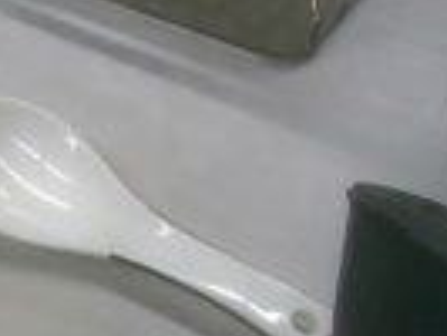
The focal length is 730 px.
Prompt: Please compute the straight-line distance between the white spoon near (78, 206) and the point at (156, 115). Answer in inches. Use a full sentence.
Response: The estimated distance from the point at (156, 115) to the white spoon near (78, 206) is 1.8 inches.

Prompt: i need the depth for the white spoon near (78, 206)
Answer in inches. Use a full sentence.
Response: The estimated depth of the white spoon near (78, 206) from the camera is 8.4 inches.

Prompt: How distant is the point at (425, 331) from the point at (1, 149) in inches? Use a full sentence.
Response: Measured in 3D, the distance from the point at (1, 149) to the point at (425, 331) is 6.1 inches.

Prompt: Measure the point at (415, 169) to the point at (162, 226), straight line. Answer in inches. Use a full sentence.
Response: Going straight from the point at (415, 169) to the point at (162, 226) covers 3.0 inches.

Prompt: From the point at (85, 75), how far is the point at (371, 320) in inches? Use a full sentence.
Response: distance from the point at (85, 75) to the point at (371, 320) is roughly 7.0 inches

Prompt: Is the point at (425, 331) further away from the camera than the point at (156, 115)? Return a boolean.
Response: False

